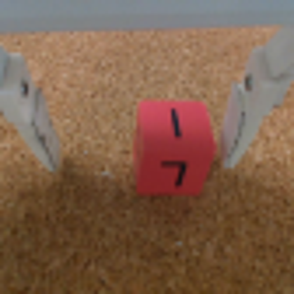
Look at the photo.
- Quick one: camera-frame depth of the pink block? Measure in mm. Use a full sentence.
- Seen from the camera, the pink block lies at a depth of 168 mm.
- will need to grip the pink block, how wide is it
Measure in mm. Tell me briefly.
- Width-wise, the pink block comes in at 37 mm.
